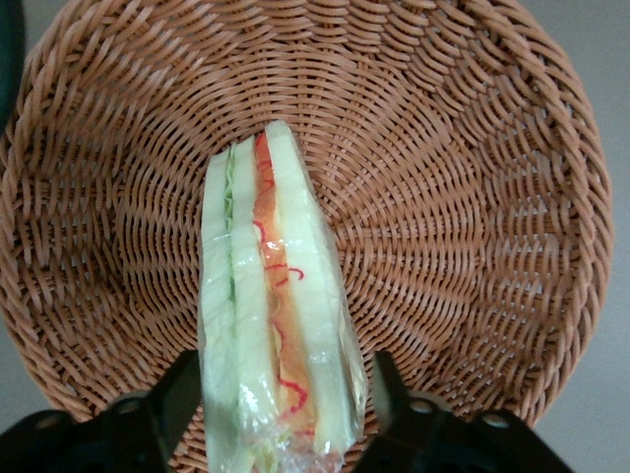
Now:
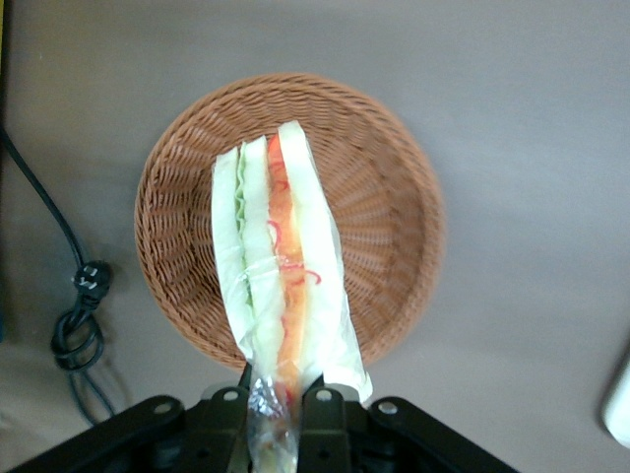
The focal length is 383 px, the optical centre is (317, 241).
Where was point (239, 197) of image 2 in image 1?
moved
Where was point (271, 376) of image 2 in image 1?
moved
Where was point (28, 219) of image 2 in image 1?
out of view
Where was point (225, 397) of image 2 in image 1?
on the gripper
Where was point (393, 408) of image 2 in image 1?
on the gripper
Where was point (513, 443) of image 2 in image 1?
out of view
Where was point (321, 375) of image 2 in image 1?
moved
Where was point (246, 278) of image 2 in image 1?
moved
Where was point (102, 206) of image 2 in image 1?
out of view
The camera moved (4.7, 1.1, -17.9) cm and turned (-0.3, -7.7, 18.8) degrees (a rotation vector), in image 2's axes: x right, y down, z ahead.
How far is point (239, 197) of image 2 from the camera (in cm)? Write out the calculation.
In image 1: it moved, so can't triangulate
Depth by eye ≈ 14.5 cm
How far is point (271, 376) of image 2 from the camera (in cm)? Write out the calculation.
In image 1: it moved, so can't triangulate
Depth by eye ≈ 12.2 cm
